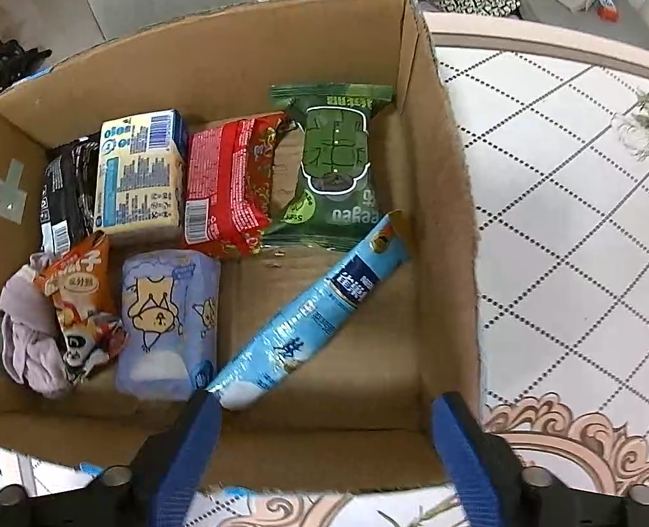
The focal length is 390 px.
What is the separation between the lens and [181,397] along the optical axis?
21.5cm

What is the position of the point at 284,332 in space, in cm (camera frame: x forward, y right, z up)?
(20.8, -2.2, -3.7)

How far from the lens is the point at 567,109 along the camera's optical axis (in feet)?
0.888

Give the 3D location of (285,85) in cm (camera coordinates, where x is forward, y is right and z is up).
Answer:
(24.4, -2.5, 12.0)

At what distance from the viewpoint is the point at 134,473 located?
71mm

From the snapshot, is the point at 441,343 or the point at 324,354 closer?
the point at 441,343

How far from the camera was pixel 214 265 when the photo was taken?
24.4 cm

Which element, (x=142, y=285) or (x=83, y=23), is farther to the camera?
(x=83, y=23)

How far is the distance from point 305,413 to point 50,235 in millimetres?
244

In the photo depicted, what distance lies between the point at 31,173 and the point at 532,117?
42.3cm

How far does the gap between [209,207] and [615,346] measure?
306 millimetres

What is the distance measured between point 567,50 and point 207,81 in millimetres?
322

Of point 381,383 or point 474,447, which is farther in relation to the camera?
point 381,383

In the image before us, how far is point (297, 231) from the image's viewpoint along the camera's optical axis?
219 millimetres

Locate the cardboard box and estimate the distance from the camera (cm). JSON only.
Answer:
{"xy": [449, 169], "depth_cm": 16.3}

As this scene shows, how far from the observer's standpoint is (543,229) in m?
0.254

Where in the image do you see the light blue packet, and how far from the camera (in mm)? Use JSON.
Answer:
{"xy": [309, 310], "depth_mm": 207}

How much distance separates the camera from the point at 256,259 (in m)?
0.259

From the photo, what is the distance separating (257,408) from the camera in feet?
0.777

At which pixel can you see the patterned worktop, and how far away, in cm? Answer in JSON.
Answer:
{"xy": [615, 220], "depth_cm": 24.9}
